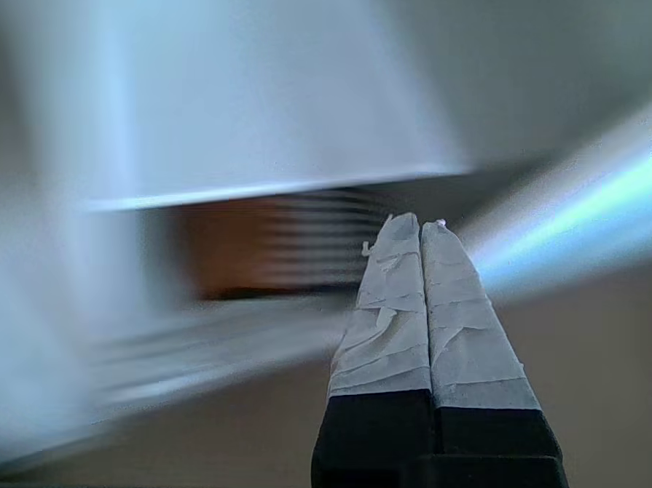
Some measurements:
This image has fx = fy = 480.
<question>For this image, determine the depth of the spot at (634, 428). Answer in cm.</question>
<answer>Around 115.6 centimeters.</answer>
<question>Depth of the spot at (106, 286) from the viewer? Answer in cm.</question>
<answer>Around 79.3 centimeters.</answer>
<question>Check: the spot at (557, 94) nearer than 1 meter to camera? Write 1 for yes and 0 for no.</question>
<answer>1</answer>
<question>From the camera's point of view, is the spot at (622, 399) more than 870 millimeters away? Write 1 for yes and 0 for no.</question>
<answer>1</answer>
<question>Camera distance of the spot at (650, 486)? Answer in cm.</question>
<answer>Around 109.4 centimeters.</answer>
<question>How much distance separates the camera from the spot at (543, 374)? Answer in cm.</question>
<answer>Around 113.0 centimeters.</answer>
